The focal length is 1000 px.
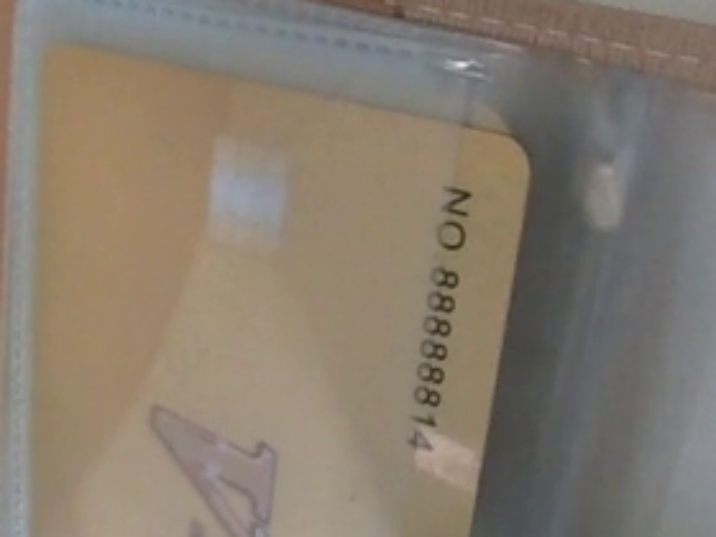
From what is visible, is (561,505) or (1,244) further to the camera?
(1,244)

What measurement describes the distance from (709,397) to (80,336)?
0.216 feet

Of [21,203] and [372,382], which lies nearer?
[372,382]

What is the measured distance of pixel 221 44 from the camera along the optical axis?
0.313 ft

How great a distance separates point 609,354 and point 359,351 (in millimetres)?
23

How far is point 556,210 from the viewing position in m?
0.087

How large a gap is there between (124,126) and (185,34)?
1.2cm

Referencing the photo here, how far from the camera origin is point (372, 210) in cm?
8.9

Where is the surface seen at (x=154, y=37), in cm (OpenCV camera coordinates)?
(-1.9, -2.2, 9.9)

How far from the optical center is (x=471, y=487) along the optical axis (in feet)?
0.292

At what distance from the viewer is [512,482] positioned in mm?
95

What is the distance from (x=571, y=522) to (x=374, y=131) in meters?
0.042

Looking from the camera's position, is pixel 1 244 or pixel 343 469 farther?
pixel 1 244

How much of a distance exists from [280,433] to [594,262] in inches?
1.37

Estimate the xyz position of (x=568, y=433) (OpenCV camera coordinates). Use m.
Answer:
(0.020, 0.016, 0.094)

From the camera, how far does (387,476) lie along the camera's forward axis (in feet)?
0.306

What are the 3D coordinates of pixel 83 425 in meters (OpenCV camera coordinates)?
(-0.030, 0.017, 0.113)

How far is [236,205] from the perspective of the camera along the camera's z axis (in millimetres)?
97

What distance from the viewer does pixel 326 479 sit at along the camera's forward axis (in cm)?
9.7

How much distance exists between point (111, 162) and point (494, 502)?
51 millimetres

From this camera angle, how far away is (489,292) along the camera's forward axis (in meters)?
0.085
